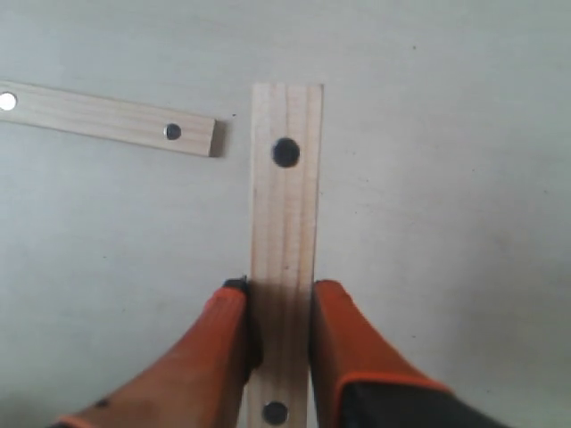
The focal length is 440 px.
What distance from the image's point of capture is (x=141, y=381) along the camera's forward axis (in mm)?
66

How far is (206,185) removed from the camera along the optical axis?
0.202 meters

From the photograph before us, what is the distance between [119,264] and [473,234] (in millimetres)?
162

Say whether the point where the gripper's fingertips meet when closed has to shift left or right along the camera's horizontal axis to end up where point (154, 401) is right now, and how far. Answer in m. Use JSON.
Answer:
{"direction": "left", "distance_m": 0.017}

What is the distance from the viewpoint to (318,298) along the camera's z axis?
0.098 metres

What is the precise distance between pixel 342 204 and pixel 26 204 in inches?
5.71

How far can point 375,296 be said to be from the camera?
0.203 meters

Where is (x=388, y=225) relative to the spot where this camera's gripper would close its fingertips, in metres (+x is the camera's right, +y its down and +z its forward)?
(0.048, -0.018, 0.081)

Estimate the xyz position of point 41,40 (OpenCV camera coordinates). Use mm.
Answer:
(-110, -70, 201)

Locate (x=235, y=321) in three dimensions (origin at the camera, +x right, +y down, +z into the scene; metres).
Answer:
(-0.010, 0.025, 0.088)

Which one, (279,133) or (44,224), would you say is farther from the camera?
(44,224)

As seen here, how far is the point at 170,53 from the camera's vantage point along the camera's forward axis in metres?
0.200

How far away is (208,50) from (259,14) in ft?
0.092

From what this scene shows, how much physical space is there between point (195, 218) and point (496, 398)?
161 mm

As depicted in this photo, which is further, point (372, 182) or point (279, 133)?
point (372, 182)

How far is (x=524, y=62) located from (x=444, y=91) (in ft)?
0.121

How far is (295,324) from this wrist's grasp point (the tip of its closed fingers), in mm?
29

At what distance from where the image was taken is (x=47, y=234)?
20.4 centimetres

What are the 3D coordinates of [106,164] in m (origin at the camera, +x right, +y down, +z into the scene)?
(-0.081, -0.014, 0.203)

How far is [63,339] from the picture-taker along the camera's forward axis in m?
0.206

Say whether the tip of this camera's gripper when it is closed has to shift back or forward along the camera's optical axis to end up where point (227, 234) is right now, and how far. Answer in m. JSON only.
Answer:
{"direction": "forward", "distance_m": 0.083}

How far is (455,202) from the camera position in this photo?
20.1 centimetres

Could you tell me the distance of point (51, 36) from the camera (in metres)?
0.201

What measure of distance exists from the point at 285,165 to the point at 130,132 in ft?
0.411
